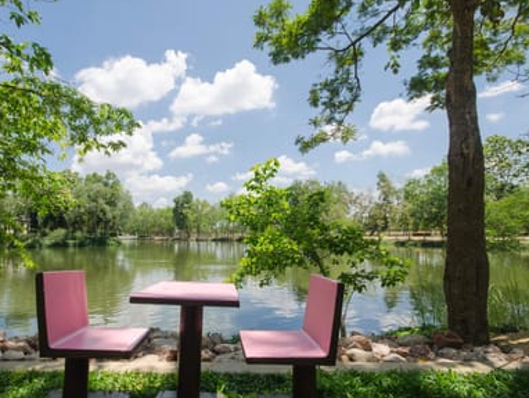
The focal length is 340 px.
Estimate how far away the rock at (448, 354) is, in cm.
369.5
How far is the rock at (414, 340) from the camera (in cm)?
415.0
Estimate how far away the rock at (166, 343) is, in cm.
431.6
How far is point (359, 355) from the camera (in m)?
3.564
